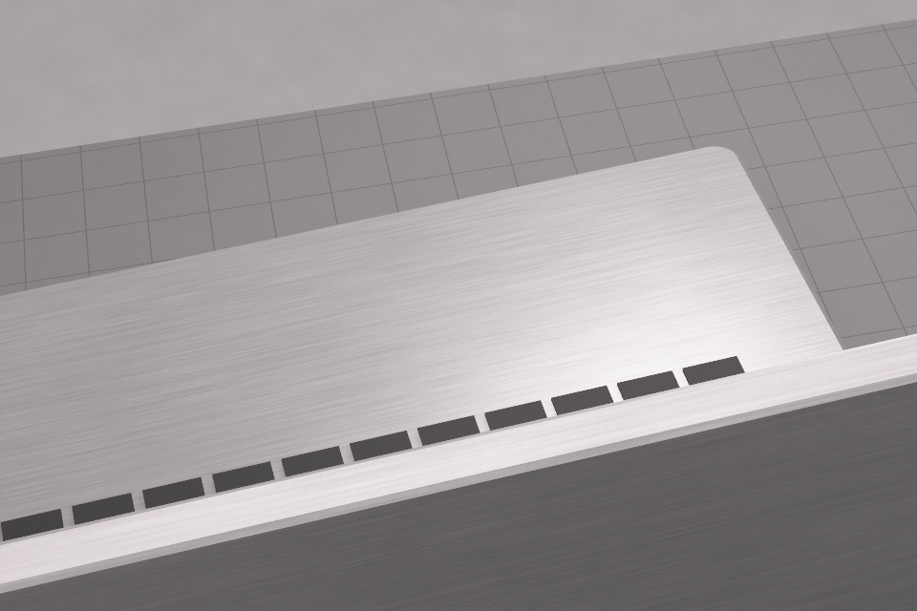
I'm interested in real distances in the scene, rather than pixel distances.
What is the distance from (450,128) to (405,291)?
0.293ft

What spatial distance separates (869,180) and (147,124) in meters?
1.225

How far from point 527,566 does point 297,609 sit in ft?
0.125

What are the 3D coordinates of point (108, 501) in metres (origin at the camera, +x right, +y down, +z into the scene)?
(-0.093, 0.052, 0.556)

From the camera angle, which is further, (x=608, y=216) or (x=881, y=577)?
(x=608, y=216)

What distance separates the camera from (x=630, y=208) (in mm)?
629

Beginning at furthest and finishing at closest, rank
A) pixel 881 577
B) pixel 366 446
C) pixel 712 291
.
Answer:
pixel 712 291 → pixel 366 446 → pixel 881 577

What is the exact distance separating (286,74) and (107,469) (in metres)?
1.302

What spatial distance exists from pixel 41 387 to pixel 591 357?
6.12 inches

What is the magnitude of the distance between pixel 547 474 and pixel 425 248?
31.4cm

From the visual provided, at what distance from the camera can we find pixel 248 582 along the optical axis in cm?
31.6

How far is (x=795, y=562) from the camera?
367mm

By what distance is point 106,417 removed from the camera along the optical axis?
1.901ft

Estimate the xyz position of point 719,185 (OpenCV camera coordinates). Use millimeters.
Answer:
(80, -36, 634)

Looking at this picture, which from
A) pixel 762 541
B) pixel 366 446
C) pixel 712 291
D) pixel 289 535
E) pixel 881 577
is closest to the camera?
pixel 289 535

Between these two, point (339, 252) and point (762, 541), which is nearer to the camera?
point (762, 541)

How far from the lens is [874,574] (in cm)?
38.2

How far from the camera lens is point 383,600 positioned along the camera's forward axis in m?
0.335

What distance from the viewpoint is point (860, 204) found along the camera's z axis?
643mm

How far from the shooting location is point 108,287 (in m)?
0.616

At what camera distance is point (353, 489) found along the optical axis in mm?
305

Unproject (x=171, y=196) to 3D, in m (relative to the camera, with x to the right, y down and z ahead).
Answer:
(-0.091, -0.035, 0.662)
